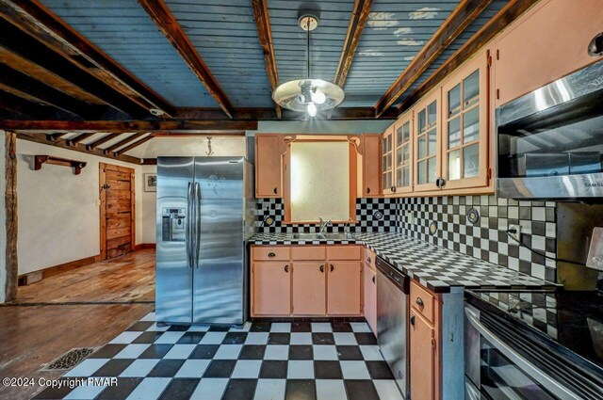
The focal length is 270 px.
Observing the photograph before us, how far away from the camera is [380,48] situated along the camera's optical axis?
2.04 m

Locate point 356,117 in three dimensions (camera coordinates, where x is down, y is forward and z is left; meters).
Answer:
(-1.00, 3.24, -0.66)

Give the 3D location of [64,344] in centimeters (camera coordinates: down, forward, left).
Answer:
(130, 241, 212)

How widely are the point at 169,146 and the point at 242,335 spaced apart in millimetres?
5562

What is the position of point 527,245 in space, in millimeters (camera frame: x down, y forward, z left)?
(251, 1495, -1254)

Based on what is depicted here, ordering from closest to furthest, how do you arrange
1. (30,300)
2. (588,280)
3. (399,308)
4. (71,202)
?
(588,280) < (399,308) < (30,300) < (71,202)

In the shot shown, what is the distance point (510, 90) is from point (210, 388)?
97.8 inches

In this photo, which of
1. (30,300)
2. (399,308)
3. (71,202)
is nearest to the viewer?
(399,308)

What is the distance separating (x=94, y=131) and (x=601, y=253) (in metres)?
4.75

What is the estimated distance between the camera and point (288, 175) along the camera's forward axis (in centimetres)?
317

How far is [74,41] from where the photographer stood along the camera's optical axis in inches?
72.4

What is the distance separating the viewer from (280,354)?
225 centimetres

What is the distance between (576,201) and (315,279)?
6.69ft

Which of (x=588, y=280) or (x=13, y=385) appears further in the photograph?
(x=13, y=385)

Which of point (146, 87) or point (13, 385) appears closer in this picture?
point (13, 385)

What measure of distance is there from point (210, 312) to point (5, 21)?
2.71m

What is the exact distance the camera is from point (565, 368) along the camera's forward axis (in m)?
0.73

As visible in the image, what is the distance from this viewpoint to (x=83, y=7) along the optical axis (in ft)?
5.19

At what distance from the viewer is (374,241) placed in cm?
268

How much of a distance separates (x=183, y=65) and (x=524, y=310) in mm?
2706

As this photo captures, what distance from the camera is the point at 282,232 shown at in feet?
10.9

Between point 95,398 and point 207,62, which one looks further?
point 207,62

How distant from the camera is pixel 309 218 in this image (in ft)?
11.2
